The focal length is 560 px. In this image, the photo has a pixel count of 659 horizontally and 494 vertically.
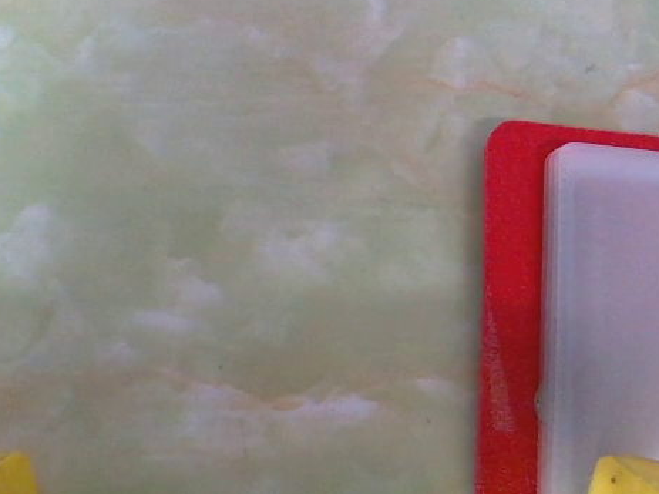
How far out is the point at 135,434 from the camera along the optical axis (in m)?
0.096

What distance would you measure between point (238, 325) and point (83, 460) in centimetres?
3.6

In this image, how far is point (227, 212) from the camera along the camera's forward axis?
0.107m

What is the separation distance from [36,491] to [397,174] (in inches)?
3.47

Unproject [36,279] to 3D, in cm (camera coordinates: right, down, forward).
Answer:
(-5.3, 0.6, 9.9)

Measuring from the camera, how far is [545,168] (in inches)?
4.56

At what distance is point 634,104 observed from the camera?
0.124 metres

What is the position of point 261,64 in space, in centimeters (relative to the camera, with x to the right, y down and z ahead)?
(-1.4, -3.7, 11.4)

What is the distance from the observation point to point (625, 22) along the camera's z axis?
0.421ft

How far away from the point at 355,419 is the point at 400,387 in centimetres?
1.0

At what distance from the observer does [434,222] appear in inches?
4.41

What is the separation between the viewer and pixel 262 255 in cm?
10.6

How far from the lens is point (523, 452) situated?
0.103 m

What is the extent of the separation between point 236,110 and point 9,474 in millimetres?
76

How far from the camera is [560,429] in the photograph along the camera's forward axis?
4.12 inches

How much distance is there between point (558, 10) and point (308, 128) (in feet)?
0.206

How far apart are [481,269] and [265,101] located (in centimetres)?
5.4

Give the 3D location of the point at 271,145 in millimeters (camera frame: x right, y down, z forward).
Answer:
(-12, -20, 111)
